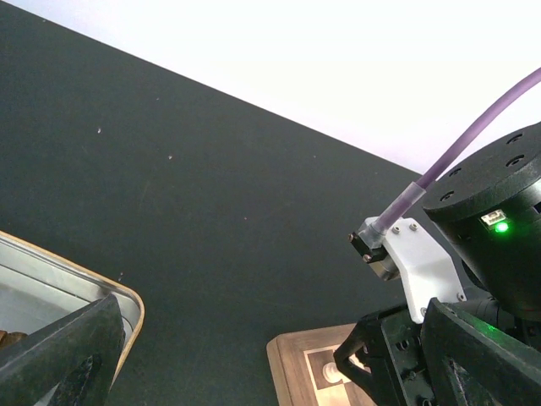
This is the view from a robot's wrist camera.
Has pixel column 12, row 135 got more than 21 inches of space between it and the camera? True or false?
False.
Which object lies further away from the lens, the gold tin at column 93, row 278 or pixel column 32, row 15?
Pixel column 32, row 15.
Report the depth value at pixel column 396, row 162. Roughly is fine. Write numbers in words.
Twenty-eight inches.
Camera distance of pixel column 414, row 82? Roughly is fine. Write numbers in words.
Twenty-three inches.
